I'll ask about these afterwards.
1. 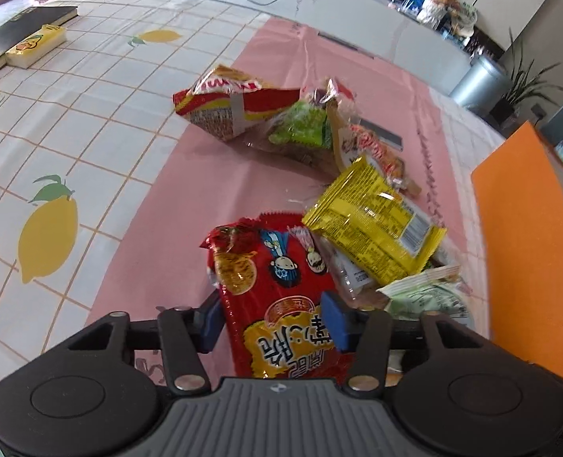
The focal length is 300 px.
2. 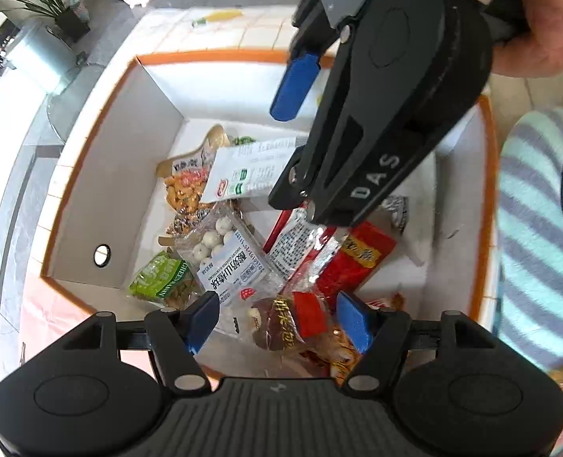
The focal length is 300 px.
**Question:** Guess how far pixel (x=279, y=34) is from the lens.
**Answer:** 11.9 inches

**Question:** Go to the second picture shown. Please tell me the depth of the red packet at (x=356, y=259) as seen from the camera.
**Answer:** 7.5 inches

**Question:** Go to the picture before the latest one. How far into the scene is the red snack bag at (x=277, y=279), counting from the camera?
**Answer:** 5.9 inches

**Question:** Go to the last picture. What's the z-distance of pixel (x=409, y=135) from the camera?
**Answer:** 2.5 inches

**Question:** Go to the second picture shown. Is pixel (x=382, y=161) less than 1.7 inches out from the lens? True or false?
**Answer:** false

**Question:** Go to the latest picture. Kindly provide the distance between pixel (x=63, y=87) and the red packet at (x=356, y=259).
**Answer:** 61.9 inches

